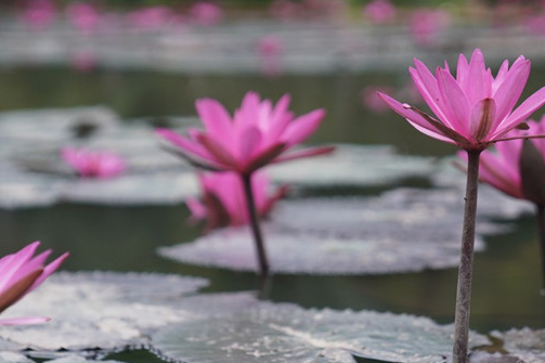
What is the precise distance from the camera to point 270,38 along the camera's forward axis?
466 inches

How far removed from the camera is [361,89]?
7587 millimetres

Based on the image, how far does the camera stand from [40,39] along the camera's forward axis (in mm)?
13019

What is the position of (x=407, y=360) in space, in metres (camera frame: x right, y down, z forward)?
(0.20, 0.26, 1.75)

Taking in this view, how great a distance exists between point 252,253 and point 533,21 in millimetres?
8042

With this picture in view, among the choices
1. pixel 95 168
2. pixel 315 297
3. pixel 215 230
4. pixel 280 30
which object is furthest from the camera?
pixel 280 30

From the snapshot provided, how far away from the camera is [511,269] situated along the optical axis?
8.23ft

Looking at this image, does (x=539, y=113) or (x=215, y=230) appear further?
(x=539, y=113)

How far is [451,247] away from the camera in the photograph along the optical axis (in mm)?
2627

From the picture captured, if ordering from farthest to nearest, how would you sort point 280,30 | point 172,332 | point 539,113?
point 280,30, point 539,113, point 172,332

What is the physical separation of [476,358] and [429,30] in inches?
287

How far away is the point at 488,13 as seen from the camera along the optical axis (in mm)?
13059

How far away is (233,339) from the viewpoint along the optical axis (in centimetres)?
187

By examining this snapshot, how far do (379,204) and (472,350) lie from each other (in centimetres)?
142

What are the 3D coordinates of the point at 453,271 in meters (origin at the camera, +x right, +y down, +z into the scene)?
(0.37, 0.19, 2.49)

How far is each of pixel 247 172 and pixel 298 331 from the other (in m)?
0.36

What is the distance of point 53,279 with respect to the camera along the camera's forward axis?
7.68 feet

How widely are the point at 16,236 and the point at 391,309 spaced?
3.55 feet

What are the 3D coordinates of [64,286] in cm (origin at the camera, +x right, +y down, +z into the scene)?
(-39, 20, 225)

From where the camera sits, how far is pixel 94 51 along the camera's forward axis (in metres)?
12.3

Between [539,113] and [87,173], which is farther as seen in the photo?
[539,113]

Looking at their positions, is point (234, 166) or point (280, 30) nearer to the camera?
point (234, 166)

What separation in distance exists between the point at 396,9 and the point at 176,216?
10.5 m
